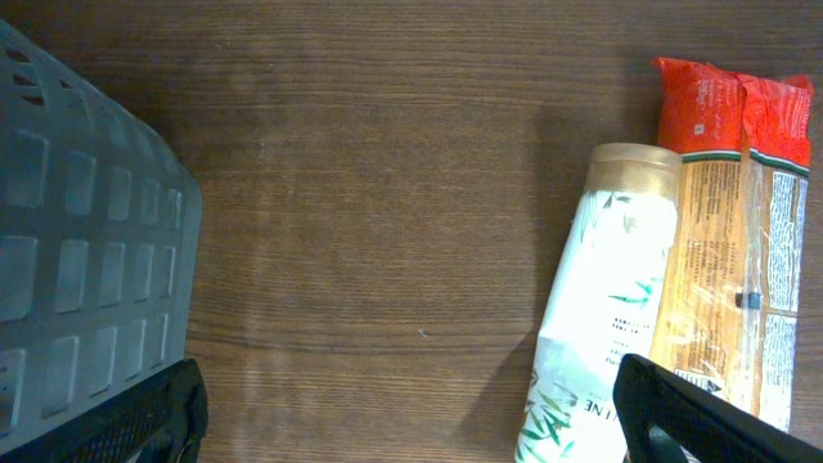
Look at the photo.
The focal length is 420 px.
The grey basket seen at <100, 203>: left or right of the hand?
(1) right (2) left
2
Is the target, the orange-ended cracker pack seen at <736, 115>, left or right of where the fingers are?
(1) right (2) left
1
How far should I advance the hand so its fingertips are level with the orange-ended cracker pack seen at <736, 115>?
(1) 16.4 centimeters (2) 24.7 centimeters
1
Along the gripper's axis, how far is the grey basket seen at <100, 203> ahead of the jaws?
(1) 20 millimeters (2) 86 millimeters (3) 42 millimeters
2
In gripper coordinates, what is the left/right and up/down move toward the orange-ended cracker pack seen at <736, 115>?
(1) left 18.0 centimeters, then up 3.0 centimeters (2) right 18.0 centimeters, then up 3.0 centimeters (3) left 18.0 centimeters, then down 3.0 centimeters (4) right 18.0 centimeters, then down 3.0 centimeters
2
